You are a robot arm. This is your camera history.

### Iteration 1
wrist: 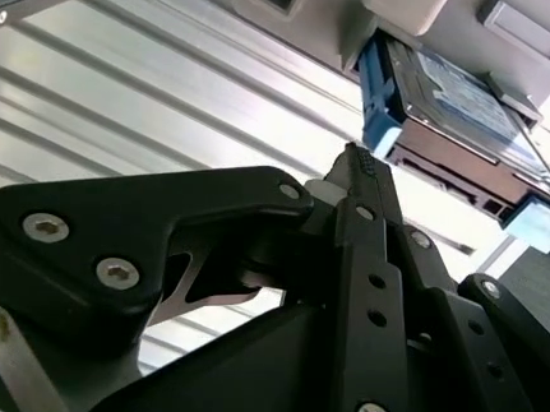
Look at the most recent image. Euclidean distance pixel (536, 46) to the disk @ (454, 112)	5.1 inches

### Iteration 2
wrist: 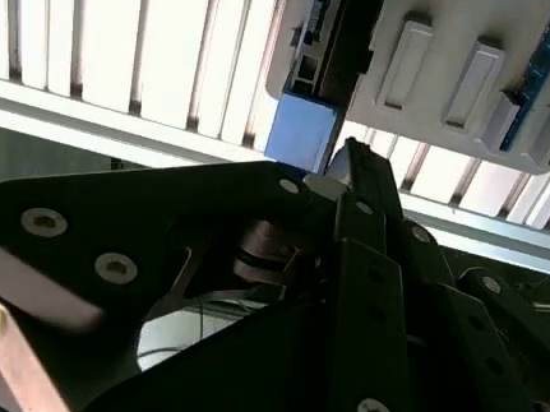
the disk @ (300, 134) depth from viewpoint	7.1 inches

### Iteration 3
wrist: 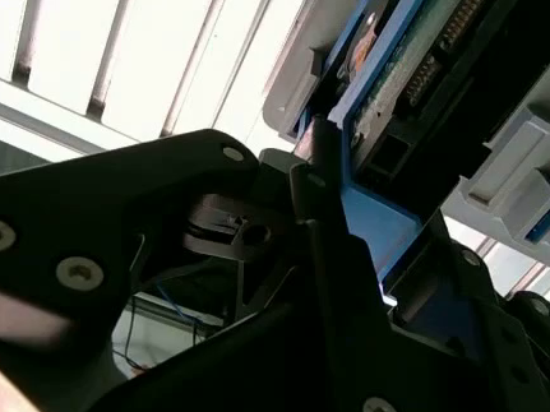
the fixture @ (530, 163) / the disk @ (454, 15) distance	7.0 inches
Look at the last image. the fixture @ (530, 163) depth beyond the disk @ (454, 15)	5.9 inches
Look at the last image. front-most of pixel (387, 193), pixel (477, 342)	Pixel (477, 342)
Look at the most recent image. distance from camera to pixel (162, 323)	52.1 inches
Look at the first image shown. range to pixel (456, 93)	10.0 inches
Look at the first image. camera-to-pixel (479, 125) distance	9.0 inches
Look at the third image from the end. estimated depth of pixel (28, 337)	3.0 inches
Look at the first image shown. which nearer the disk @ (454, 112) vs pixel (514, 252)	The disk @ (454, 112)
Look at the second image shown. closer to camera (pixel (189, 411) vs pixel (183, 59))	Pixel (189, 411)
